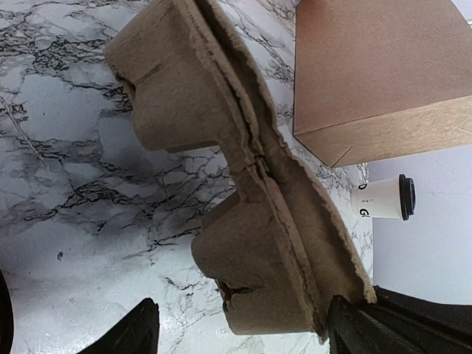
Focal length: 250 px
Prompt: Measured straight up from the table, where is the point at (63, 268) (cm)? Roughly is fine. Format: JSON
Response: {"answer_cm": 0}

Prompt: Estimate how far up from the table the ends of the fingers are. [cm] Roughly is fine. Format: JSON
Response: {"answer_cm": 9}

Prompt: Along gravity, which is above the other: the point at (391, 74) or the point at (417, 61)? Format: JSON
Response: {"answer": "point at (417, 61)"}

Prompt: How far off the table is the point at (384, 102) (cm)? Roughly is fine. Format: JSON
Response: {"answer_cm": 12}

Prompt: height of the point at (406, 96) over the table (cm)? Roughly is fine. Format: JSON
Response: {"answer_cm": 15}

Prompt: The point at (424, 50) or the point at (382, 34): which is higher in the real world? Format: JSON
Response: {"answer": "point at (424, 50)"}

